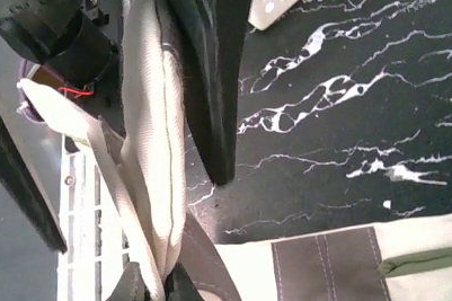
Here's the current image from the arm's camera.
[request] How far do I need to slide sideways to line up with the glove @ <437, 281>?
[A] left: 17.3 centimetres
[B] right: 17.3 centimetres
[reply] B
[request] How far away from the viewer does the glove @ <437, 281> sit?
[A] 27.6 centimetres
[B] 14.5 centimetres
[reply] A
